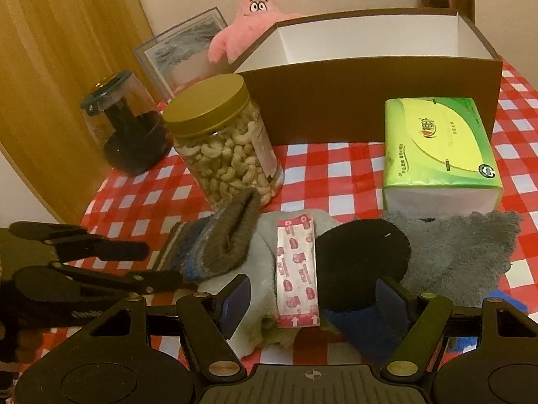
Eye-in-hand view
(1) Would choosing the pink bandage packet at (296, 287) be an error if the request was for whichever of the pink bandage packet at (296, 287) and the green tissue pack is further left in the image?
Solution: no
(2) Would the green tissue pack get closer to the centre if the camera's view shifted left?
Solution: no
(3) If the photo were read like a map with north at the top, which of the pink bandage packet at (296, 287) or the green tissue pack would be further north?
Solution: the green tissue pack
